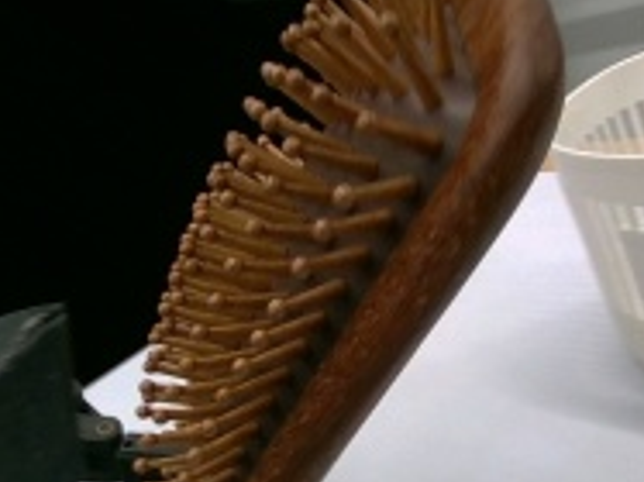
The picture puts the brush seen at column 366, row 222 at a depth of 4.9 in.
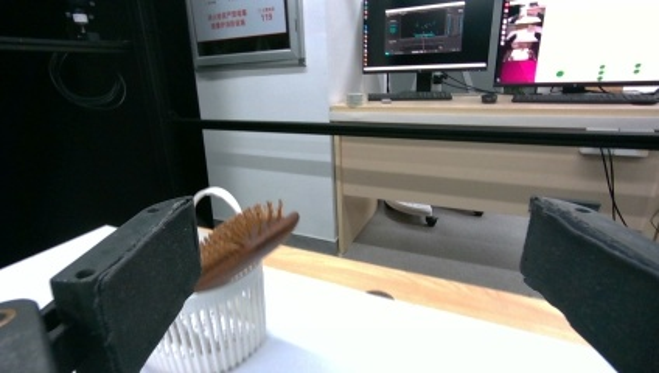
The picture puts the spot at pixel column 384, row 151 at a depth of 57.0 in.
